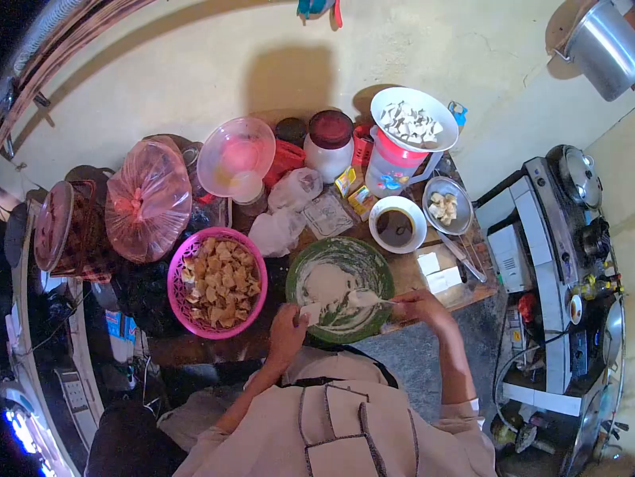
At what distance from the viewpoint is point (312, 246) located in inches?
22.21

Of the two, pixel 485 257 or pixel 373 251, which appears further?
pixel 485 257

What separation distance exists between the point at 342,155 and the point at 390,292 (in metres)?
0.359

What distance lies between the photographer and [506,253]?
124.2 centimetres

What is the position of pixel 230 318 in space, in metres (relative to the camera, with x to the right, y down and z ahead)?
(-0.207, 0.185, 0.526)

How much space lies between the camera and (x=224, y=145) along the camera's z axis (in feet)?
1.913

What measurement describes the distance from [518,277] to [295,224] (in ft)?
4.797

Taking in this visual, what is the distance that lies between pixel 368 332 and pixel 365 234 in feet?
0.853

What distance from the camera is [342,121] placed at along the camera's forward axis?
52.0 cm

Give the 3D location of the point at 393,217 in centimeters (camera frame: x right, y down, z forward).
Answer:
(29.1, -8.0, 90.9)

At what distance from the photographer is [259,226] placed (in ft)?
1.914

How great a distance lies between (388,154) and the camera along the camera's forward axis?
50.9 cm

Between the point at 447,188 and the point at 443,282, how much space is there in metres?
0.271

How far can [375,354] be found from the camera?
1.252 m

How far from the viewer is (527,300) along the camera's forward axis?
3.590ft

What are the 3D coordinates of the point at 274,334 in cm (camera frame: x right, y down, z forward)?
(-8.0, 17.0, 41.0)

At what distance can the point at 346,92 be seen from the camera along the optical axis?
0.549 metres

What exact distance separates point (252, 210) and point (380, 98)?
0.435 m

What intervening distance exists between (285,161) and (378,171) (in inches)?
9.21
